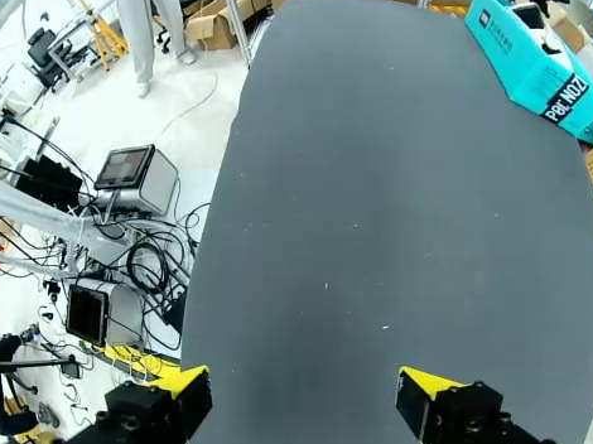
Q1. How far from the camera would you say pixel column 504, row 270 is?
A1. 0.248m

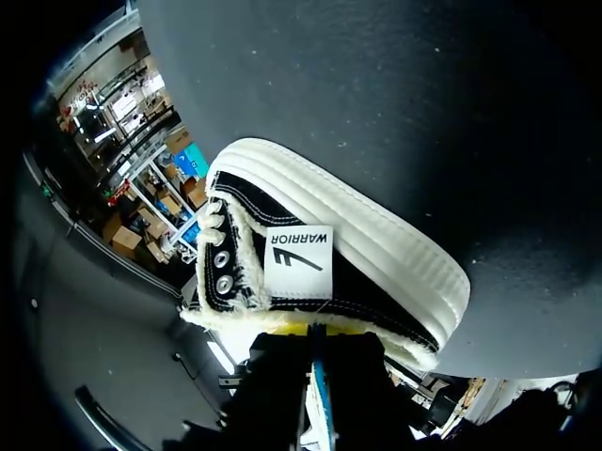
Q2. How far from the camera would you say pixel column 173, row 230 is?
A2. 2.440m

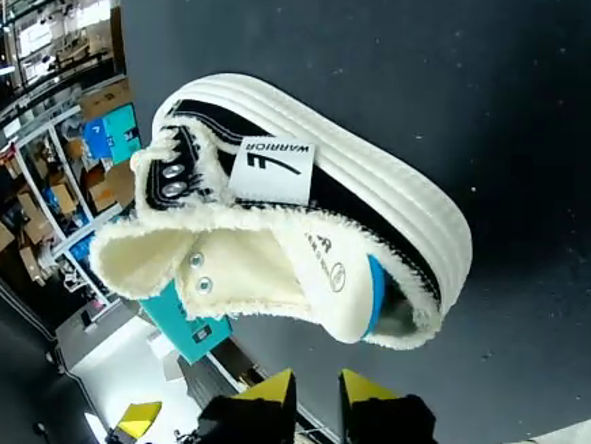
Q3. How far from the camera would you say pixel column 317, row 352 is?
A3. 0.330m

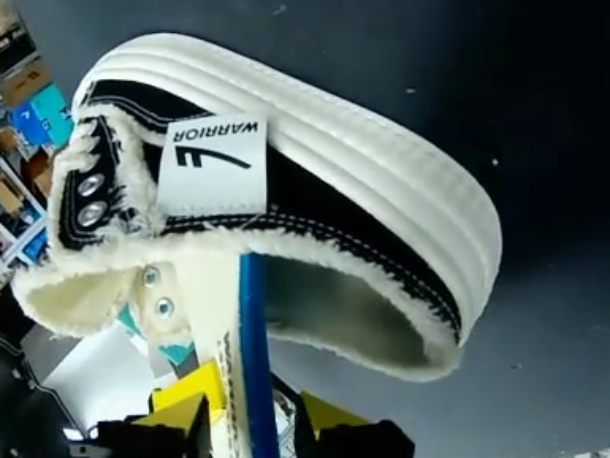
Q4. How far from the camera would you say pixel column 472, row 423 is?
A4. 0.202m

